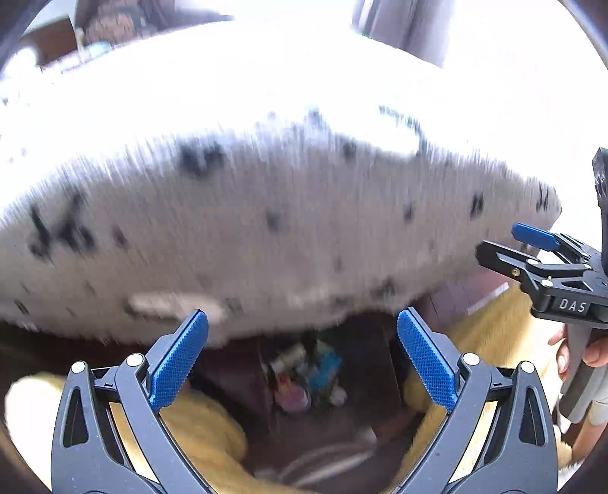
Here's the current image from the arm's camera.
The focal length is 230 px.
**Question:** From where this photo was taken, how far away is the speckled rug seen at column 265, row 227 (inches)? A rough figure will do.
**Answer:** 5 in.

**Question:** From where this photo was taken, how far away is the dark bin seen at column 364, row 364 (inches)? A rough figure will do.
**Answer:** 19 in.

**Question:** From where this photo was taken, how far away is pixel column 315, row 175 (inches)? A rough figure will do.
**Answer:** 5 in.

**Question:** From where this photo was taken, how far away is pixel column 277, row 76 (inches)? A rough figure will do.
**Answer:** 7 in.

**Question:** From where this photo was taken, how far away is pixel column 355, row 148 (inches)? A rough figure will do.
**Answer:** 6 in.

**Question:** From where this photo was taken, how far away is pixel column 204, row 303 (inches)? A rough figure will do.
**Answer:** 7 in.

